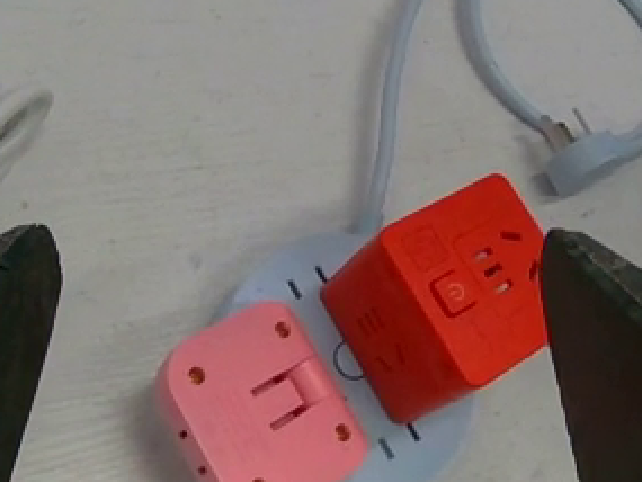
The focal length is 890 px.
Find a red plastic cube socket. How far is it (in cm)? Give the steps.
Position in the image: (438, 311)
Endpoints: (405, 219), (493, 376)
Size in pixels = √((493 - 405)² + (376 - 219)²) = 180 px
Physical size ≈ 5.7 cm
Depth = focal length · physical size / size in pixels = 890 · 5.7 / 180 = 28.2 cm
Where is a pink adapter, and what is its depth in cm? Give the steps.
Position in the image: (262, 422)
Endpoints: (186, 456), (330, 377)
Size in pixels = √((330 - 186)² + (456 - 377)²) = 164 px
Physical size ≈ 5.6 cm
Depth = focal length · physical size / size in pixels = 890 · 5.6 / 164 = 30.4 cm
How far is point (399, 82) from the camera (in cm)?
40.5
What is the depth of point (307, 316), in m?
0.33
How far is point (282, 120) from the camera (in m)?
0.40
